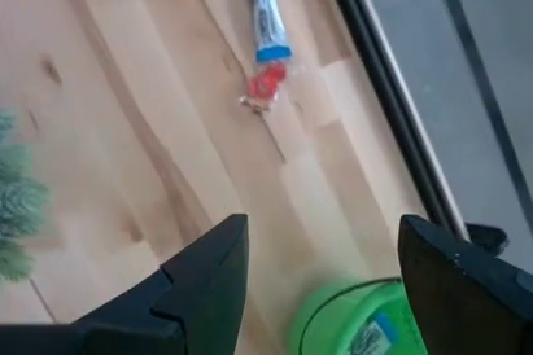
Query: Q: how far are the fingertips from the blue-and-white bar @ column 261, row 12?
(1) 12.7 inches (2) 6.1 inches
Result: (1) 12.7 inches
Query: I'd like the distance from the camera to the green bucket @ column 330, row 324.
(1) 7.2 inches (2) 11.6 inches (3) 30.6 inches (4) 18.9 inches
Result: (2) 11.6 inches
